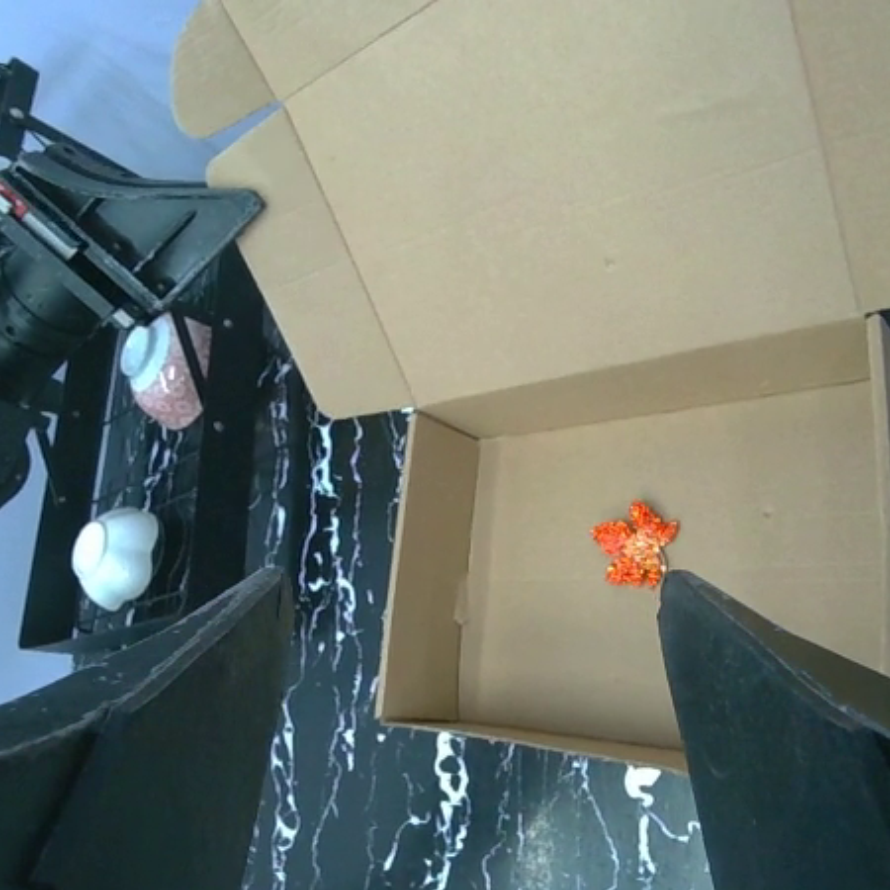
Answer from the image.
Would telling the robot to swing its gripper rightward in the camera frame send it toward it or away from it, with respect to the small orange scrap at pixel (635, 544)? toward it
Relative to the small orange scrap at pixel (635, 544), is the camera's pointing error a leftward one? yes
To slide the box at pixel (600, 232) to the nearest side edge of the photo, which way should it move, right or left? right
